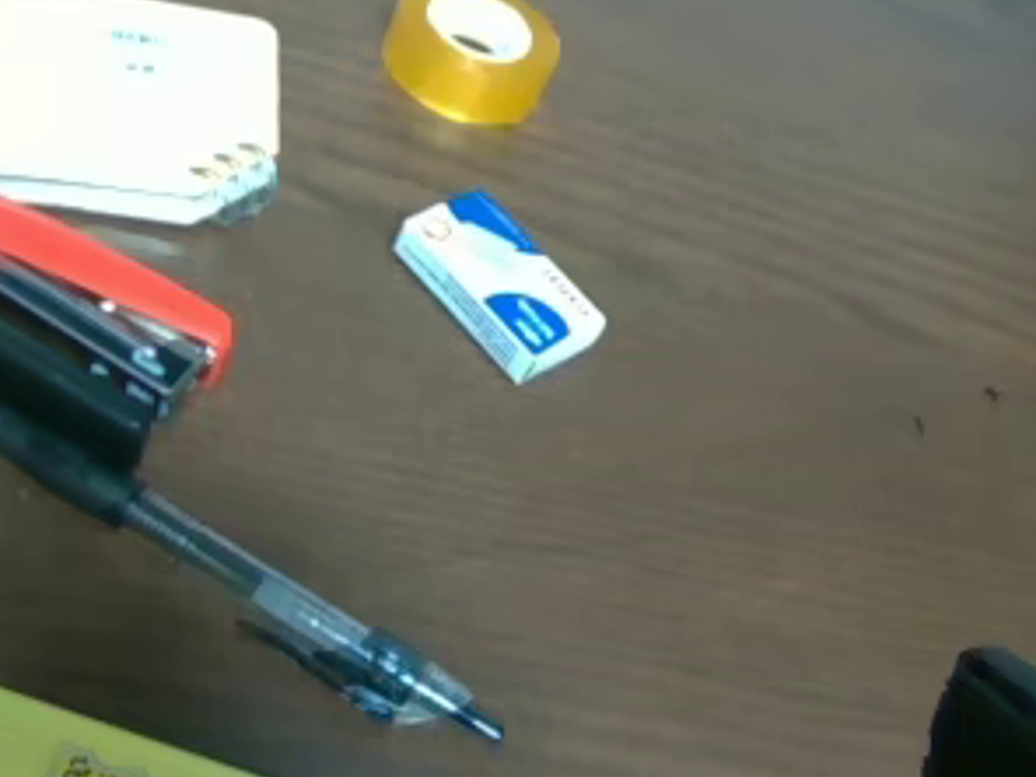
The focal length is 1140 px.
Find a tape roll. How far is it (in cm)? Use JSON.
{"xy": [474, 47], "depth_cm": 35.8}
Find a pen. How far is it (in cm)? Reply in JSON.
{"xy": [348, 652], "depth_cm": 22.7}
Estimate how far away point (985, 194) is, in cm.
43.2
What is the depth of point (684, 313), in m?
0.336
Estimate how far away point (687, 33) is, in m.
0.443
